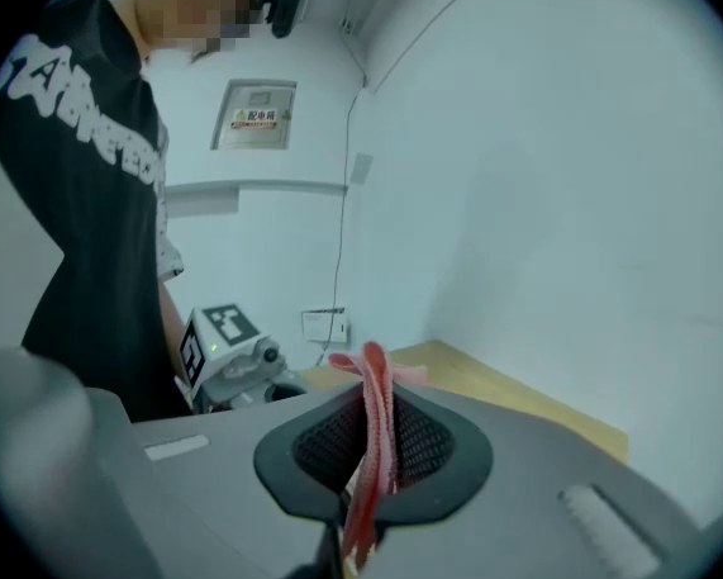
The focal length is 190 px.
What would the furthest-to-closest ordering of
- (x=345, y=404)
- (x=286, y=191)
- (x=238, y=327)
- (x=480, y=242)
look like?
(x=286, y=191) > (x=480, y=242) > (x=238, y=327) > (x=345, y=404)

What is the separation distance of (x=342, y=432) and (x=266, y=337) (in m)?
0.171

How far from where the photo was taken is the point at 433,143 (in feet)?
1.855

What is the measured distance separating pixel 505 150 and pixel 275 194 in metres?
1.157

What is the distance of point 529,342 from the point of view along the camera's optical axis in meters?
0.341

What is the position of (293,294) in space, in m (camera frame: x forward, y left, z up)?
(1.198, 0.439, -0.032)

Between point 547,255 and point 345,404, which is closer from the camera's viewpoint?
point 345,404

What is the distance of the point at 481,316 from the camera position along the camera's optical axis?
47.4 centimetres

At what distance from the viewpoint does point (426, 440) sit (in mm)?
60

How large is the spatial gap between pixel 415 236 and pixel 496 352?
502mm

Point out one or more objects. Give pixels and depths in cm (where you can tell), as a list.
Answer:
- pink cloth (377,423): 7.5 cm
- framed notice (261,115)

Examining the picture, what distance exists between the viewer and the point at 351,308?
1.321m

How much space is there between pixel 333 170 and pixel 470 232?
96.1 centimetres

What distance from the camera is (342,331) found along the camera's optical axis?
1.251 metres

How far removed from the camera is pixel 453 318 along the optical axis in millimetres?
574

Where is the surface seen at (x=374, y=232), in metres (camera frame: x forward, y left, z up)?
(1.012, -0.067, 0.311)

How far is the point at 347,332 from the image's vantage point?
1.319 metres

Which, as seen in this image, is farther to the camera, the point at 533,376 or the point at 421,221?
the point at 421,221
